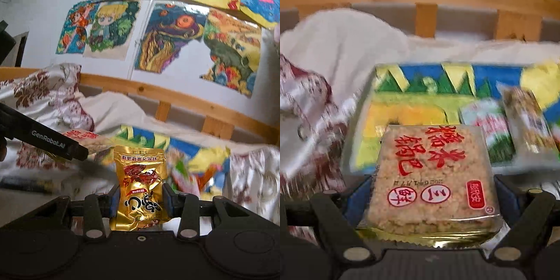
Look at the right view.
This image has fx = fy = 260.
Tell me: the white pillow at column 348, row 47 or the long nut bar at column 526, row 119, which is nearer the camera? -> long nut bar
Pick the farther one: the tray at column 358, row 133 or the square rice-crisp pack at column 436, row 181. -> tray
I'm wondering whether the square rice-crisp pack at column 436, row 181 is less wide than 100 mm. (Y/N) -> Y
